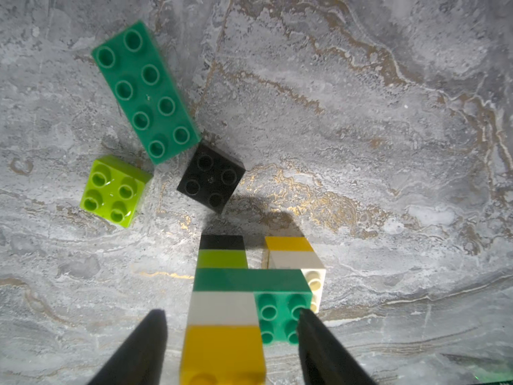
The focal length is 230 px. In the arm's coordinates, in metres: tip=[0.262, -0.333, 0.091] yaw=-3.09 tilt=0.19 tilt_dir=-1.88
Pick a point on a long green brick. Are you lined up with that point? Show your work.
Long green brick: pixel (145, 92)
Going straight down, the gripper lands at: (229, 294)
Gap right in the image ≈ -0.042 m
Gap up in the image ≈ 0.089 m
Image right, in the arm's axes = (cos(yaw), sin(yaw)) = (cos(-3.09), sin(-3.09)) = (-0.999, -0.052)
Image up, in the arm's axes = (-sin(yaw), cos(yaw)) = (0.052, -0.999)
Move = gap right × image right + gap up × image up = -0.042 × (-0.999, -0.052) + 0.089 × (0.052, -0.999) = (0.047, -0.087) m
Target = tip + move = (0.262, -0.333) + (0.047, -0.087) = (0.309, -0.420) m
Length of the move = √(0.047² + (-0.087)²) = 0.099 m
Lined up (within 0.02 m)? 0.099 ≥ 0.02, so no
